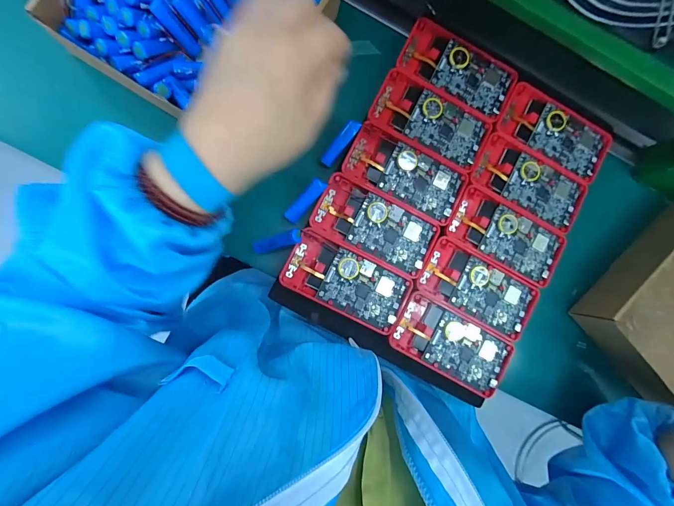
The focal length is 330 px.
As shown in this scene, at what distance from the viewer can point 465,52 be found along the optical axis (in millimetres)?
345

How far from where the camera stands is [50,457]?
0.152 m

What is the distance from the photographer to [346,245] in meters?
0.328

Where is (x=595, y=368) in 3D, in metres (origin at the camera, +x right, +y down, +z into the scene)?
(0.298, 0.133, 0.382)

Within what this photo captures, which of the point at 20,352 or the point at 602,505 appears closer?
the point at 20,352

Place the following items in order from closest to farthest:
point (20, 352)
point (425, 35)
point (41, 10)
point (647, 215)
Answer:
point (20, 352) < point (41, 10) < point (425, 35) < point (647, 215)

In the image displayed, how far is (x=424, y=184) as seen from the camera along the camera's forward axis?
34.2 centimetres

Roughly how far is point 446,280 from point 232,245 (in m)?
0.222

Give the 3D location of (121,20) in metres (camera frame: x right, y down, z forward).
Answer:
(-0.191, -0.206, 0.294)

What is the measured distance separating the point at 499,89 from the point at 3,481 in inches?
18.30

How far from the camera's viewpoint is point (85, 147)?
196 millimetres

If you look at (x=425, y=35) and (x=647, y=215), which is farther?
(x=647, y=215)

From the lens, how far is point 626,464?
289 millimetres

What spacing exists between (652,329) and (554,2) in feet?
1.185

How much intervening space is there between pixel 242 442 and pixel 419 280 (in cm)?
22.1

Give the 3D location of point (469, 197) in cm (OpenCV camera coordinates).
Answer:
(13.8, -5.8, 34.5)

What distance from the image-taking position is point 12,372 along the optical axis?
191mm

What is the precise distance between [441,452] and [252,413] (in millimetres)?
120

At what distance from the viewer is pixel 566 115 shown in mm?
356

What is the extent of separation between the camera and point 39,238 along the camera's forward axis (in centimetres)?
19.9

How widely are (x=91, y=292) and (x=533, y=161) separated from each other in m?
0.405

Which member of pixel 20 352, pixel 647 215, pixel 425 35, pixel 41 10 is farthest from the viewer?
pixel 647 215

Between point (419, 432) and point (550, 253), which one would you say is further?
point (550, 253)
